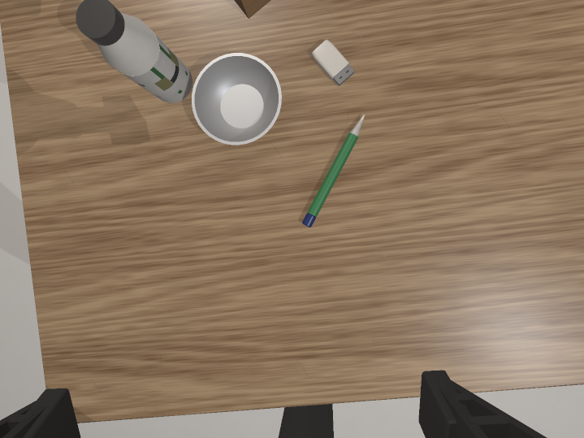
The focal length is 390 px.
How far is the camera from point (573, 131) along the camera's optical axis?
1.272 feet

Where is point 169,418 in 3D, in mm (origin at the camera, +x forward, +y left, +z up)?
(1316, 414, -672)

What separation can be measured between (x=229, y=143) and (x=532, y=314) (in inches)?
13.79

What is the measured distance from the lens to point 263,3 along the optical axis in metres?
0.41

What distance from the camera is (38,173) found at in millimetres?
436

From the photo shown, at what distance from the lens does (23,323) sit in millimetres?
1355

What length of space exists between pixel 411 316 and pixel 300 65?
286mm

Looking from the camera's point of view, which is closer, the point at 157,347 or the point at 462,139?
the point at 462,139

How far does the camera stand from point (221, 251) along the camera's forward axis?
420 millimetres

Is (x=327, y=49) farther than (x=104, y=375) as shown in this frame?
No

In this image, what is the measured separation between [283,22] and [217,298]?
0.30m

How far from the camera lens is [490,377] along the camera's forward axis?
0.40 metres

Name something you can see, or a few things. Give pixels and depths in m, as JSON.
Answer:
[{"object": "plug", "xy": [332, 62], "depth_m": 0.396}, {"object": "bottle", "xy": [134, 50], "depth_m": 0.310}, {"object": "pen", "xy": [332, 175], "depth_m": 0.398}, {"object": "bowl", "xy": [236, 98], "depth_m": 0.412}]

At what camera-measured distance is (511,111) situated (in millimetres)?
392

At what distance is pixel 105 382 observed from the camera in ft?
1.42

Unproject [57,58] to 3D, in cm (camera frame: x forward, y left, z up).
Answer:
(43.2, 26.0, 17.7)

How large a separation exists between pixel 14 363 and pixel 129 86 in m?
1.39

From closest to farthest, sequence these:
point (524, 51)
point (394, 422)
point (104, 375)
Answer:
point (524, 51) → point (104, 375) → point (394, 422)
